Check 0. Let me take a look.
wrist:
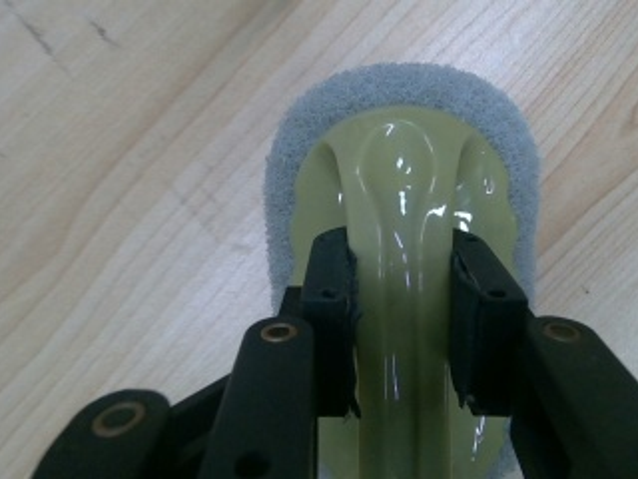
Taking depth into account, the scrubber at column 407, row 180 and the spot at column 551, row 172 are 8.9 cm apart.
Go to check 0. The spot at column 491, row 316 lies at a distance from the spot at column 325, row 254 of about 3.5 cm.
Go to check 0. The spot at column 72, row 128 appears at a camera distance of 18.1 cm.
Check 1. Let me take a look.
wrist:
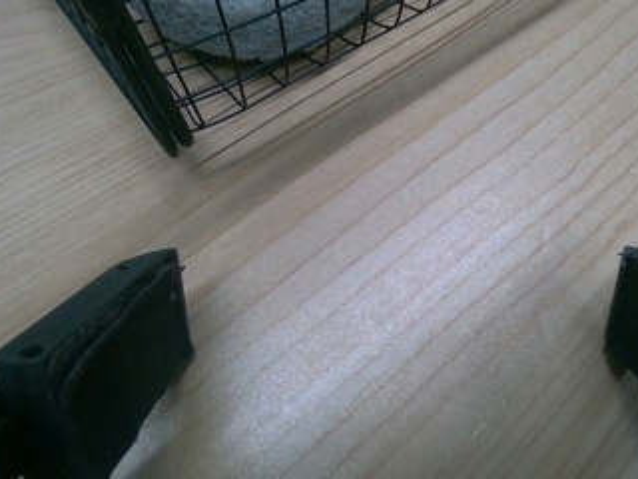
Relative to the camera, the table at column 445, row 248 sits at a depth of 10.6 cm.
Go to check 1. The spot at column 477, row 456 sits 8.5 cm from the camera.
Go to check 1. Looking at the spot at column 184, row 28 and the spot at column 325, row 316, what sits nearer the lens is the spot at column 325, row 316.
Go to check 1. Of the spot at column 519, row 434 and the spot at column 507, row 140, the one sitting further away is the spot at column 507, row 140.
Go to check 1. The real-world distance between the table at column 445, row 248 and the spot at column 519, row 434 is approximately 4.4 cm.
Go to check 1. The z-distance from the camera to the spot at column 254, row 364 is 9.7 cm.
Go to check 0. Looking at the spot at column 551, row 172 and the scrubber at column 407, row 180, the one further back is the spot at column 551, row 172.
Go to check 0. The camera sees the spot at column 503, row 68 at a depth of 15.5 cm.
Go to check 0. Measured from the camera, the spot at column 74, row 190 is 18.0 cm away.
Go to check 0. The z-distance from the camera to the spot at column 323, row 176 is 11.8 cm.
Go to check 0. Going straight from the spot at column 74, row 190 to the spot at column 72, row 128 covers 2.5 cm.
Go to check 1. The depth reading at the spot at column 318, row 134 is 12.5 cm.
